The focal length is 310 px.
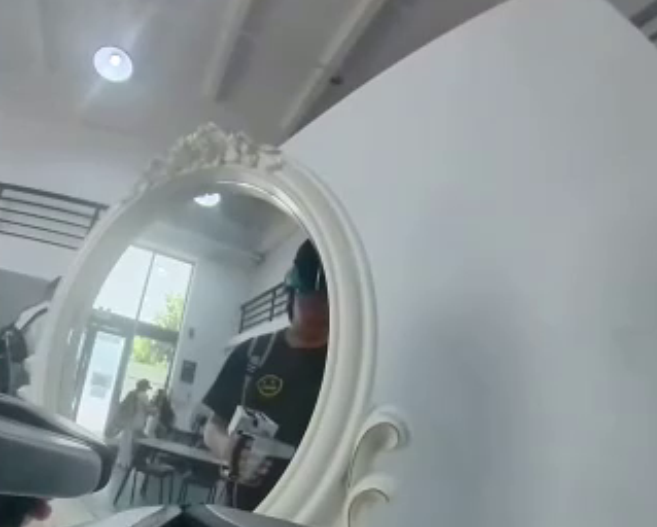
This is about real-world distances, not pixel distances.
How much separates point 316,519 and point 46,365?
1.672 feet

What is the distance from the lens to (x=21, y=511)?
0.209 ft

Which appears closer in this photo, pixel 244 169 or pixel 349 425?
pixel 349 425

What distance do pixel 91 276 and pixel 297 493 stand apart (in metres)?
0.52

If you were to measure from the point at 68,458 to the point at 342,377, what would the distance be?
0.27m

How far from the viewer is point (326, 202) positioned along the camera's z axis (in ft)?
1.49

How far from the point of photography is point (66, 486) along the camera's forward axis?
0.217 ft

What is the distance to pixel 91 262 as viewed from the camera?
479mm

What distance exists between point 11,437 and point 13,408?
6.5 centimetres

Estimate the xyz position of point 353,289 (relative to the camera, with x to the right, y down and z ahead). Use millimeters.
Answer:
(28, 28, 370)

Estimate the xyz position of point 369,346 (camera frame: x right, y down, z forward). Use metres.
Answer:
(0.045, 0.084, 0.331)

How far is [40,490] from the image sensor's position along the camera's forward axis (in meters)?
0.06

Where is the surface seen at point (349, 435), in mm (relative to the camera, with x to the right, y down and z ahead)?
(29, 159, 279)

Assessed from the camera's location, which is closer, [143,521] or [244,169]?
[143,521]

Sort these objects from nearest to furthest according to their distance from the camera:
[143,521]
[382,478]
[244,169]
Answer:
[143,521]
[382,478]
[244,169]

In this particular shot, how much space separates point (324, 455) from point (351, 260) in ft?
0.73

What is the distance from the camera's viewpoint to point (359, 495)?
253mm

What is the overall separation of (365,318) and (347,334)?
2.8 cm

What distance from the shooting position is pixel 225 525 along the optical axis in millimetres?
66

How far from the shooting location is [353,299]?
36.2 centimetres

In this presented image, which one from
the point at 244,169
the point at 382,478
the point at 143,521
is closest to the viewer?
the point at 143,521

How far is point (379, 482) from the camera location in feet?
0.85
